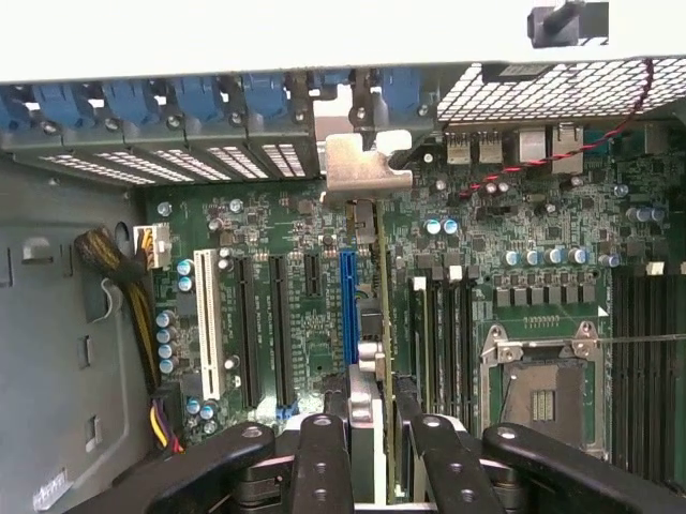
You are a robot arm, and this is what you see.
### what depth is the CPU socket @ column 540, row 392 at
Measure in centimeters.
Measured from the camera, the CPU socket @ column 540, row 392 is 25.7 centimeters away.

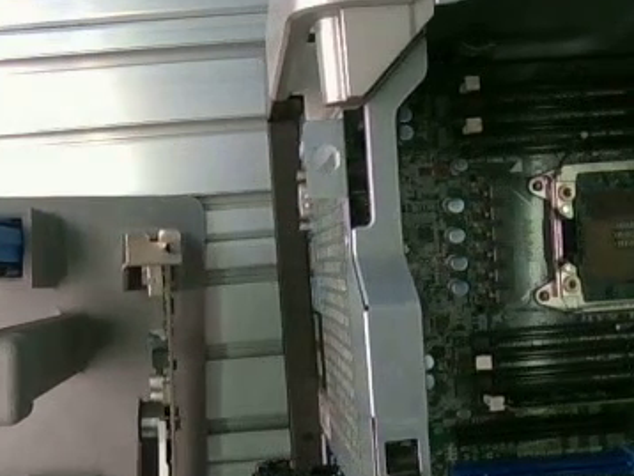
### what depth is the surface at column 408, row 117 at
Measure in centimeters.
Measured from the camera, the surface at column 408, row 117 is 35.9 centimeters away.

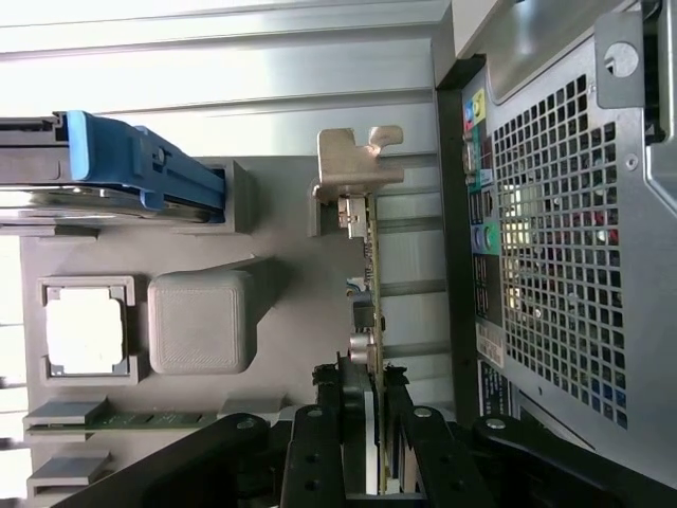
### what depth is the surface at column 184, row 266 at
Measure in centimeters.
Measured from the camera, the surface at column 184, row 266 is 25.5 centimeters away.

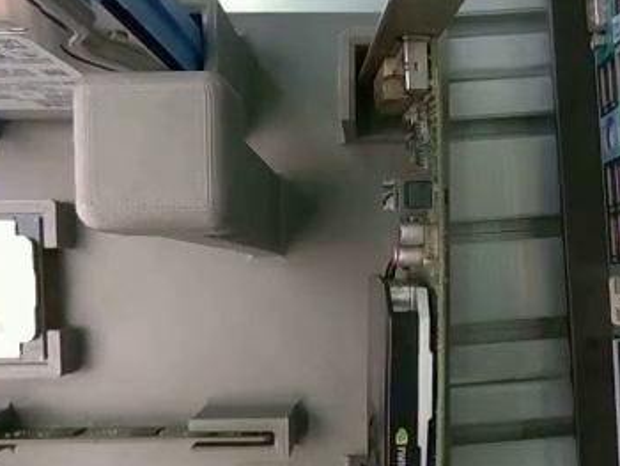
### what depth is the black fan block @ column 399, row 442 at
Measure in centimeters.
Measured from the camera, the black fan block @ column 399, row 442 is 18.9 centimeters away.

